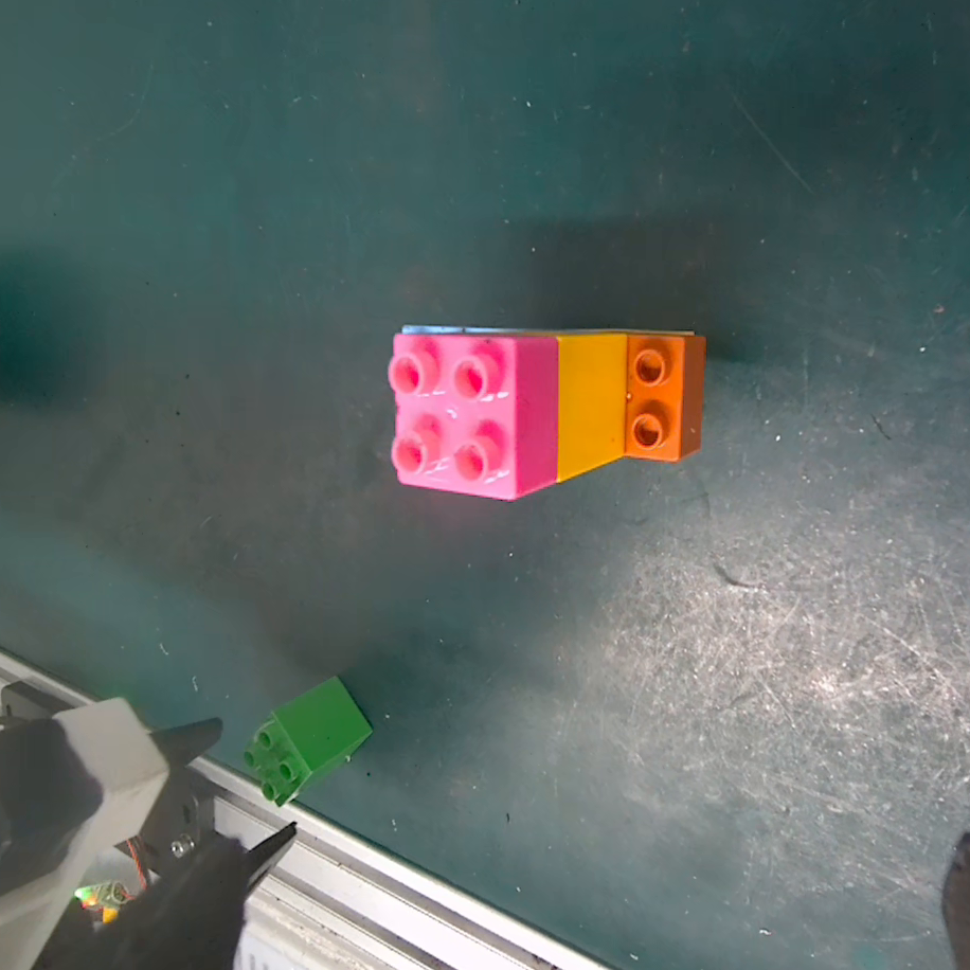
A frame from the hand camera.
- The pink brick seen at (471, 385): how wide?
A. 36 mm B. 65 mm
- A.
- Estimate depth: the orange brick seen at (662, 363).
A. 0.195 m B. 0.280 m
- A.
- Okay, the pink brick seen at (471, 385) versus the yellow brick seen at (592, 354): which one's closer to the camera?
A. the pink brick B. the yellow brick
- A.
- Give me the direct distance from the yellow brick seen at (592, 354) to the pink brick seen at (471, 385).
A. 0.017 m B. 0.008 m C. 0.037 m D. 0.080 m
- C.
